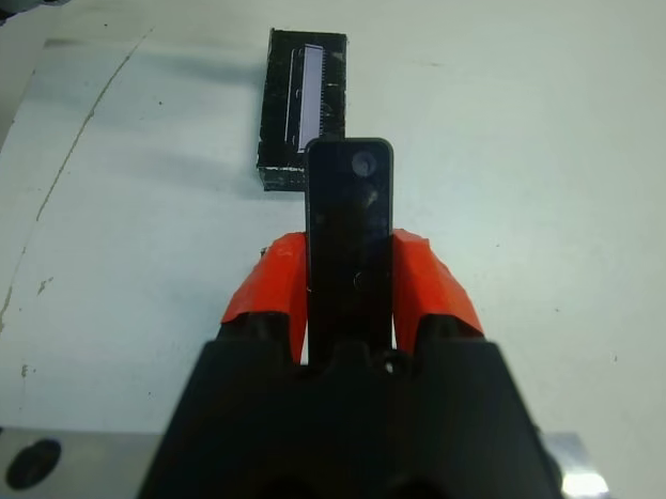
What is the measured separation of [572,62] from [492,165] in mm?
125

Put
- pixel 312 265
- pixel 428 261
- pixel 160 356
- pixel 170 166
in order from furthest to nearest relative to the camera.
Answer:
pixel 170 166
pixel 160 356
pixel 312 265
pixel 428 261

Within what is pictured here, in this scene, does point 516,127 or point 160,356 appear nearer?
point 160,356

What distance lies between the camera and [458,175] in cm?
21.8

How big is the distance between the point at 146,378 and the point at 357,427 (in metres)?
0.175

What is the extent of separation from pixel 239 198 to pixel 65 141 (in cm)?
13.3

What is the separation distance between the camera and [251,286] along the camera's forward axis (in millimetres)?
85

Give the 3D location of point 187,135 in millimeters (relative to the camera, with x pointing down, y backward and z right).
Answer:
(-79, -231, -101)

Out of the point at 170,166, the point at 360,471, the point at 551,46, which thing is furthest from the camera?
the point at 551,46

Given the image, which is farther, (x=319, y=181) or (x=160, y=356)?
(x=160, y=356)

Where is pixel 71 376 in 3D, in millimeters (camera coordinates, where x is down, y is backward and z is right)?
(71, -178, -146)

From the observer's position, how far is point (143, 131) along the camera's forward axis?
233mm

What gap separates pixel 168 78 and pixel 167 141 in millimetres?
57

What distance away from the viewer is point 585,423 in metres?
0.165

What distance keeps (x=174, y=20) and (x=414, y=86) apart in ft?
0.657

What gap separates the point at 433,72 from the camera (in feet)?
0.816

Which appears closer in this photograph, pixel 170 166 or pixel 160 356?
pixel 160 356

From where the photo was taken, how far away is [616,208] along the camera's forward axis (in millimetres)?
208

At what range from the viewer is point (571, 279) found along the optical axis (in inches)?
7.57

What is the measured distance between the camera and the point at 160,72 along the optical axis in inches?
9.91

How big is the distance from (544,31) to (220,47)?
0.263m

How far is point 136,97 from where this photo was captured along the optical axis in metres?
0.244

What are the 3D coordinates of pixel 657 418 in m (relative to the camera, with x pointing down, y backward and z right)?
(0.096, -0.164, 0.186)
